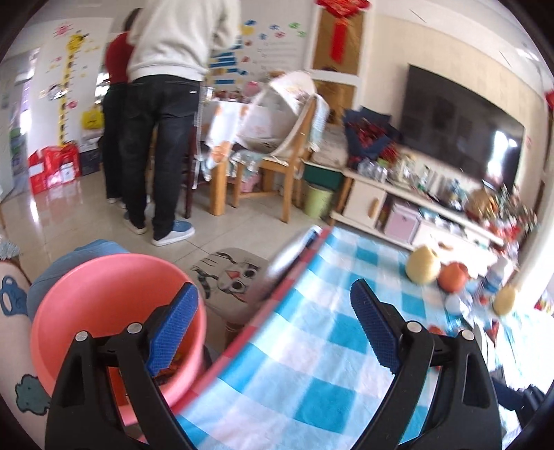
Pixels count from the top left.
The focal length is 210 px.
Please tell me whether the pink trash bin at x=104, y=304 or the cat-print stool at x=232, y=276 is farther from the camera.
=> Farther: the cat-print stool
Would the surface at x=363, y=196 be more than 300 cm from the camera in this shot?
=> no
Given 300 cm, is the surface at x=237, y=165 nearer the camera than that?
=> yes
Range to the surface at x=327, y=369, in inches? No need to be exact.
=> That's 8 in.
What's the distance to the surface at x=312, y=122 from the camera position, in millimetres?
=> It's 1197 mm away.
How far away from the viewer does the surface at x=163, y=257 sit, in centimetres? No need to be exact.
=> Around 99 cm.
